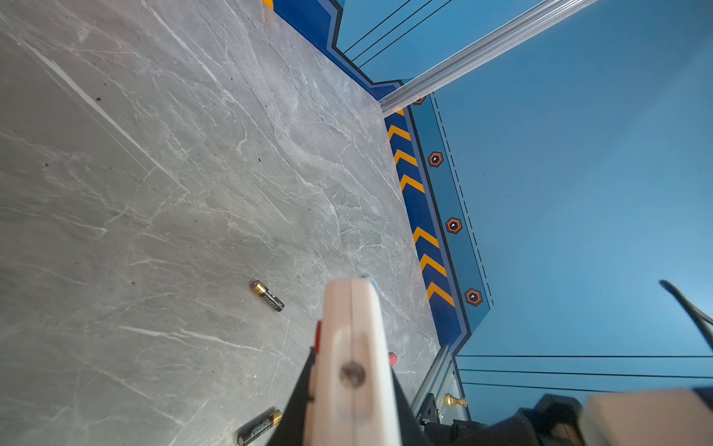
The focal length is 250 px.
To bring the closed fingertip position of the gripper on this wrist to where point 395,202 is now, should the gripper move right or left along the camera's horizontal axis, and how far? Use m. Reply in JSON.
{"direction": "right", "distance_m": 0.133}

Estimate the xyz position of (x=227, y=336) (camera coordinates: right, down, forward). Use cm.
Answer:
(-11.4, 10.5, 23.8)

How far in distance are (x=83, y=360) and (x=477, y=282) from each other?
77.5 centimetres

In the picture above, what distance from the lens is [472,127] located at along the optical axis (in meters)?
0.716

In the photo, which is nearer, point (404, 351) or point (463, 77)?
point (404, 351)

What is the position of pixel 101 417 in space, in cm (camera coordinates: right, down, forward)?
(-15.9, 12.0, 16.1)

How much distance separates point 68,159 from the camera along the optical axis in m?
0.178

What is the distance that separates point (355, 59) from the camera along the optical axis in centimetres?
63.7

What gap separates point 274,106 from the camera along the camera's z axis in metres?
0.375

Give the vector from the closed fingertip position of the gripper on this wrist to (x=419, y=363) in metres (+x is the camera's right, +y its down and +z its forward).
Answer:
(0.165, 0.257, 0.472)

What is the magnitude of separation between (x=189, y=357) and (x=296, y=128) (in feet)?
1.039

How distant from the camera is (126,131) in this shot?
0.211m

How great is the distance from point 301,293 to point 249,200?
0.129 meters

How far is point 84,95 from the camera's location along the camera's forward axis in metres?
0.193

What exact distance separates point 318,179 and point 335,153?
0.089m

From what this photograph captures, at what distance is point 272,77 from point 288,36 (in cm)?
12.9

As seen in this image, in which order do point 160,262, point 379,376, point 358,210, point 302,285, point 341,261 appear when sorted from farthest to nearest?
1. point 358,210
2. point 341,261
3. point 302,285
4. point 160,262
5. point 379,376

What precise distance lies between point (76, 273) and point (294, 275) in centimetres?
19.6

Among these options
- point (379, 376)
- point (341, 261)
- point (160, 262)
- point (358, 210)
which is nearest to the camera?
point (379, 376)

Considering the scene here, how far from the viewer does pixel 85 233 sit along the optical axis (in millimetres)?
176

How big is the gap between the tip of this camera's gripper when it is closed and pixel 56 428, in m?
0.189

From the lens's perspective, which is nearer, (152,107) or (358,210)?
(152,107)

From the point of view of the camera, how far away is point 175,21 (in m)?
0.274

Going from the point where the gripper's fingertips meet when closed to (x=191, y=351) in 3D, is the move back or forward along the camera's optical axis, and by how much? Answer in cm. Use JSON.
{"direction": "forward", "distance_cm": 11.7}

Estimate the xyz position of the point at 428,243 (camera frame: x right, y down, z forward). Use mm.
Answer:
(254, 73, 783)

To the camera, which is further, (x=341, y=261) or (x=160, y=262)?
(x=341, y=261)

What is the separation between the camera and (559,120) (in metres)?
0.611
